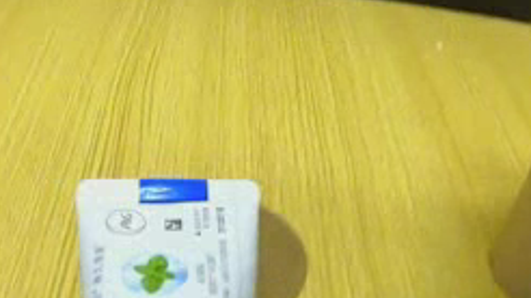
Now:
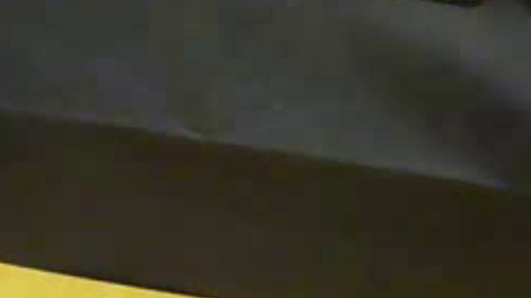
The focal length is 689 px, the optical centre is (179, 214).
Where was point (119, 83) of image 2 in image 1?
out of view
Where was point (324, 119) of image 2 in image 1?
out of view
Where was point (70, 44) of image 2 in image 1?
out of view
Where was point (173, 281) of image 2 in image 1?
out of view
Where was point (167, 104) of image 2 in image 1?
out of view
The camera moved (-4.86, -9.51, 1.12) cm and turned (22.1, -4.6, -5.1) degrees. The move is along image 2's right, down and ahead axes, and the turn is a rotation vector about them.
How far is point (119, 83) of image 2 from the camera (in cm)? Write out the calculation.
In image 1: out of view, so can't triangulate
Depth by eye ≈ 58.7 cm
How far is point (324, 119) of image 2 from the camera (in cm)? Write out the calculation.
In image 1: out of view, so can't triangulate
Depth by eye ≈ 56.7 cm
